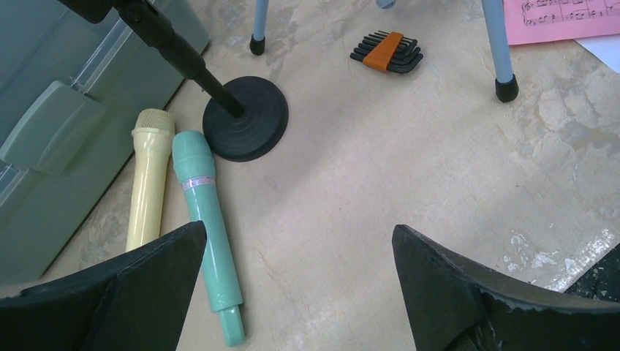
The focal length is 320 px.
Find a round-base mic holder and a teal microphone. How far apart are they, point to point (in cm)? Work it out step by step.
Round-base mic holder: at (242, 137), depth ≈ 36.9 cm
Teal microphone: at (192, 156), depth ≈ 35.1 cm
Gap across the image ≈ 5.7 cm
Depth gap = 36.9 - 35.1 = 1.8 cm
Total distance = √(gap across the image² + depth gap²) = √(5.7² + 1.8²) = 6.0 cm
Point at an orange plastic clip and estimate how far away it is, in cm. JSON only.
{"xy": [377, 58], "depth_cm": 35.5}
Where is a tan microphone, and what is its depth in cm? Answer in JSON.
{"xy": [153, 131], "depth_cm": 37.0}
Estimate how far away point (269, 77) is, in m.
0.40
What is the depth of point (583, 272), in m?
0.27
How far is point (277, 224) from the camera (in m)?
0.35
